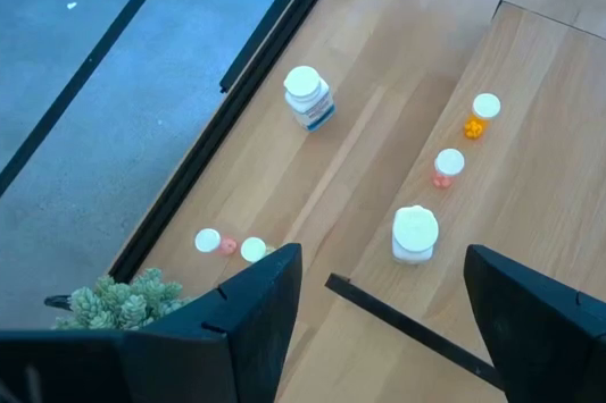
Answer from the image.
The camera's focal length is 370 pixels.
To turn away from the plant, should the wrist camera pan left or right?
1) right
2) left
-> 1)
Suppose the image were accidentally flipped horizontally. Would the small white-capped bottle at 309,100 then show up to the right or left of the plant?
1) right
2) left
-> 2)
